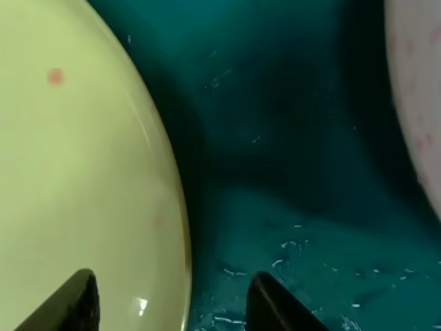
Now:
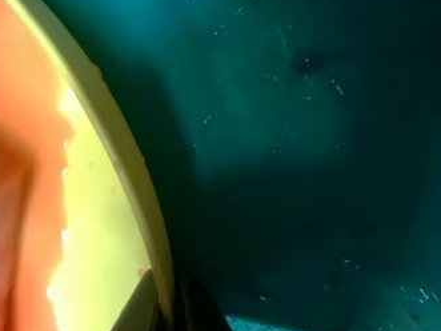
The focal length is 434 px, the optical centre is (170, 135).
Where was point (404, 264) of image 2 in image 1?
[330, 246]
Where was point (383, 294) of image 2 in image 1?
[316, 268]
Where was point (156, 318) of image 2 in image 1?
on the gripper
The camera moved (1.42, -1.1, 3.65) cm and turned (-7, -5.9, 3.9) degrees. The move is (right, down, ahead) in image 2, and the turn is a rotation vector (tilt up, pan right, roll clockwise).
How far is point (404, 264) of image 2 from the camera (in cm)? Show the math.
In image 1: (330, 246)
Lens distortion: small
With the camera's turn undone = (330, 246) rotated by (7, 5.9, -3.9) degrees = (384, 182)
Shift in y = 182 - 264 = -82 px
Pixels from centre = 182 - 135 = 47 px
Depth = (focal length * move down - pixels from centre * move ahead) / shift = (434 * (-1.1) - 47 * 3.65) / (-82) = (-477.4 - 171.55) / (-82) = -648.95 / (-82) = 7.9 cm
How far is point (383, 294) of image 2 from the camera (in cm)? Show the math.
In image 1: (316, 268)
Lens distortion: small
With the camera's turn undone = (316, 268) rotated by (7, 5.9, -3.9) degrees = (370, 204)
Shift in y = 204 - 294 = -90 px
Pixels from centre = 204 - 135 = 69 px
Depth = (focal length * move down - pixels from centre * move ahead) / shift = (434 * (-1.1) - 69 * 3.65) / (-90) = (-477.4 - 251.85) / (-90) = -729.25 / (-90) = 8.1 cm
